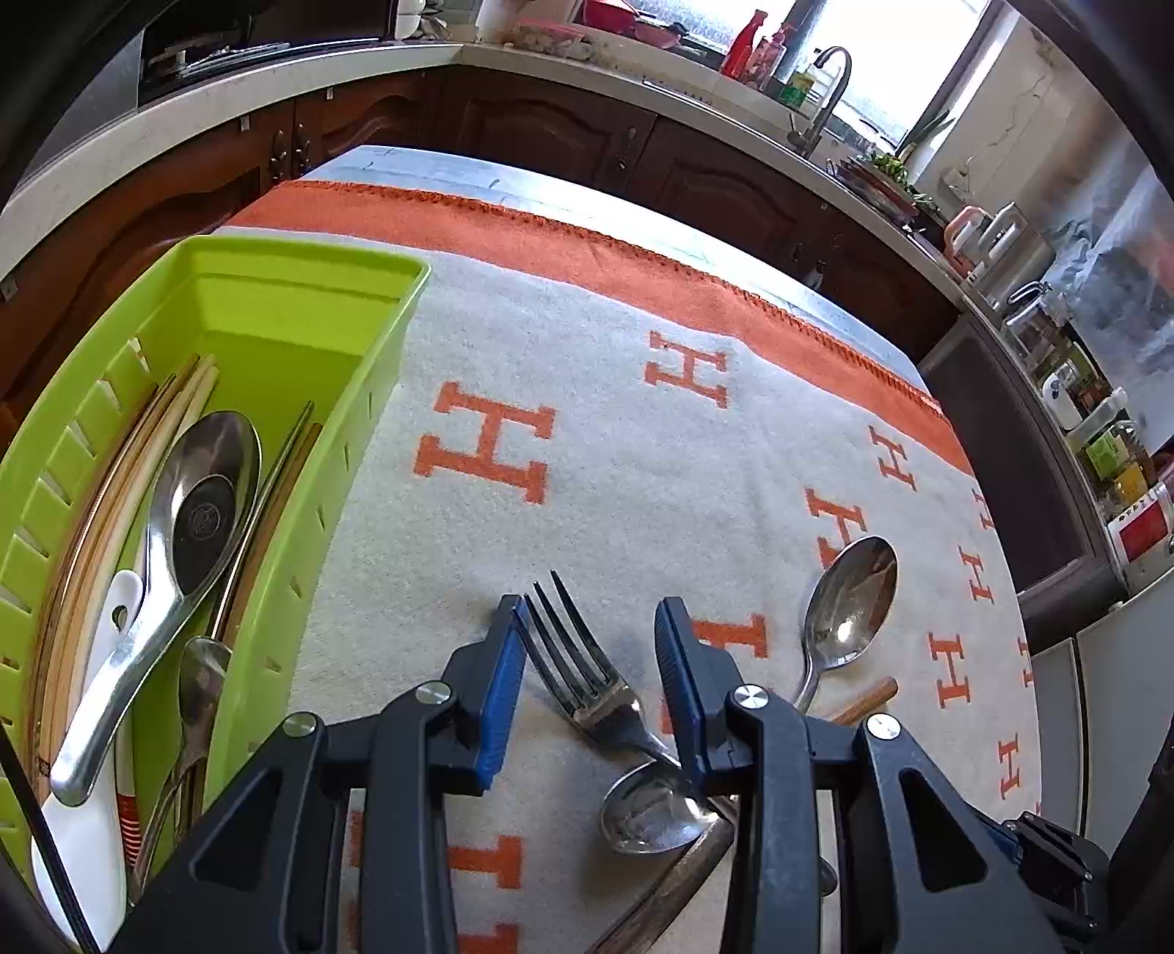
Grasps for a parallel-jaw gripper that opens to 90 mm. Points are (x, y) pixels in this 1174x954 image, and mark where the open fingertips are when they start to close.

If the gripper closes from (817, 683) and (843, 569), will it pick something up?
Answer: No

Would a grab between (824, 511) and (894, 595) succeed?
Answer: No

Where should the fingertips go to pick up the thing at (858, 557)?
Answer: [[789, 572], [870, 666]]

